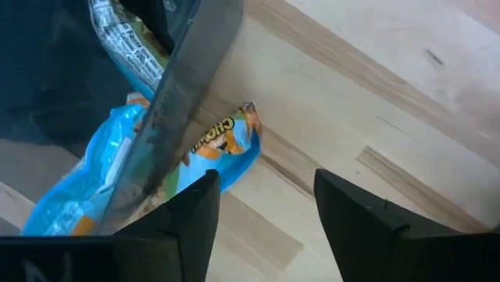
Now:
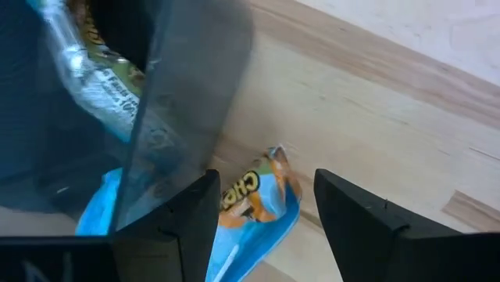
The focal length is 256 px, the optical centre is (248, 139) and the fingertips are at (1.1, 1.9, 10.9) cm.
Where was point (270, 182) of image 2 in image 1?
[241, 125]
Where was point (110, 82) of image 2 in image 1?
[128, 34]
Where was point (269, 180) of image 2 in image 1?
[241, 124]
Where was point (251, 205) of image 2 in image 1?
[225, 140]
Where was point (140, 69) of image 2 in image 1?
[147, 28]
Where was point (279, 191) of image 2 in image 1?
[247, 132]
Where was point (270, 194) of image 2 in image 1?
[241, 133]
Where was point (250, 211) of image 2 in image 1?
[224, 145]
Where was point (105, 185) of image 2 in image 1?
[111, 117]
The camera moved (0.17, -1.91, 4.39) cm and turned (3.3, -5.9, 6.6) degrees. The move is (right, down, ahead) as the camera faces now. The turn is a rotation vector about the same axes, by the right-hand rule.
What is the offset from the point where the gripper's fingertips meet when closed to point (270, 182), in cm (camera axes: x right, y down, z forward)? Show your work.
Same point in image 1: (241, 125)
Lens distortion: small
Corrected for the turn = (241, 125) rotated by (-3.3, 5.9, -6.6) degrees = (267, 139)
Parallax in y = 139 - 182 = -43 px
Pixels from centre = 139 - 139 = 0 px
Depth = (focal length * move down - pixels from centre * move ahead) / parallax = (256 * (-1.91) - 0 * 4.39) / (-43) = (-488.96 - 0) / (-43) = -488.96 / (-43) = 11.4 cm
Right of the camera = (x - centre x) * depth / focal length = (270 - 248) * 11.4 / 256 = 1.0 cm
Down from the camera = (y - centre y) * depth / focal length = (182 - 139) * 11.4 / 256 = 1.9 cm
From the fingertips = (right, down, depth) - fingertips = (1.0, 1.9, 11.4) - (1.1, 1.9, 10.9) = (-0.1, 0.0, 0.5) cm
Is that point where the fingertips would close? yes
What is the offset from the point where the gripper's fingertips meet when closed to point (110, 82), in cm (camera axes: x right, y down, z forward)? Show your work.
Same point in image 1: (128, 34)
Lens distortion: small
Corrected for the turn = (128, 34) rotated by (-3.3, 5.9, -6.6) degrees = (151, 67)
Parallax in x = 151 - 110 = 41 px
Pixels from centre = 151 - 248 = -97 px
Depth = (focal length * move right - pixels from centre * move ahead) / parallax = (256 * 0.17 - (-97) * 4.39) / 41 = (43.52 - (-425.83)) / 41 = 469.35 / 41 = 11.4 cm
Right of the camera = (x - centre x) * depth / focal length = (110 - 248) * 11.4 / 256 = -6.1 cm
Down from the camera = (y - centre y) * depth / focal length = (82 - 139) * 11.4 / 256 = -2.5 cm
From the fingertips = (right, down, depth) - fingertips = (-6.1, -2.5, 11.4) - (1.1, 1.9, 10.9) = (-7.2, -4.4, 0.5) cm
Is that point where the fingertips would close? no
